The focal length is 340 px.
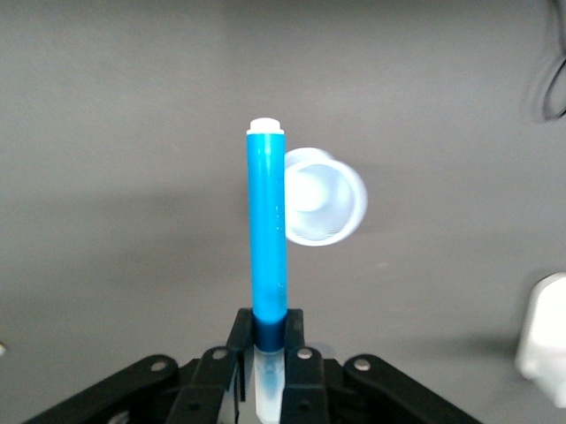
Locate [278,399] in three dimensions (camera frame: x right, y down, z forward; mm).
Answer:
(-3, 87, 159)

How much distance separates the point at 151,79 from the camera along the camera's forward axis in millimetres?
391

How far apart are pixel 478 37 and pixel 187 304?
1.635 ft

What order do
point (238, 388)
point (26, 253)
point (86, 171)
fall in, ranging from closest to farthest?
point (238, 388) < point (86, 171) < point (26, 253)

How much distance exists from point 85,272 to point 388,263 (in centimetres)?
41.4

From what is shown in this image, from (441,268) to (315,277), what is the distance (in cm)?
17.9

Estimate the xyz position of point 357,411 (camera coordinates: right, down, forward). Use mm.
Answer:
(23, 62, 106)

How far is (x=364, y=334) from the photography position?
1.664 feet

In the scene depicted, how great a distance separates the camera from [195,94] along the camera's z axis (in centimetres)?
39.8

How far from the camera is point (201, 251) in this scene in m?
0.457

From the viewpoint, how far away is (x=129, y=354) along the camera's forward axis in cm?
50.1

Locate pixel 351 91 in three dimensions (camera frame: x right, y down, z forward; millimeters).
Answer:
(78, -144, 404)

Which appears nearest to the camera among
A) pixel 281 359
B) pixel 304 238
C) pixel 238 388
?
pixel 238 388

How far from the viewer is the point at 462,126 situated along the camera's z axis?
0.421 metres

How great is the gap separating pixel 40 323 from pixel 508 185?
2.201 ft

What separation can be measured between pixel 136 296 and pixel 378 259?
1.113 ft

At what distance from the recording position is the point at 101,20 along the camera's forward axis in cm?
37.2

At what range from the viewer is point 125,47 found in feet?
1.247

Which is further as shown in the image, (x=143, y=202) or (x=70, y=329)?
(x=70, y=329)

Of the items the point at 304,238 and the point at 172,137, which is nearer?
the point at 304,238

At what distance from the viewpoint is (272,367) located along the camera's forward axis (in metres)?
0.153

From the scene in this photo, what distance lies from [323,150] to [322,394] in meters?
0.358

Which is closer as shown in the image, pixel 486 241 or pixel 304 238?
pixel 304 238
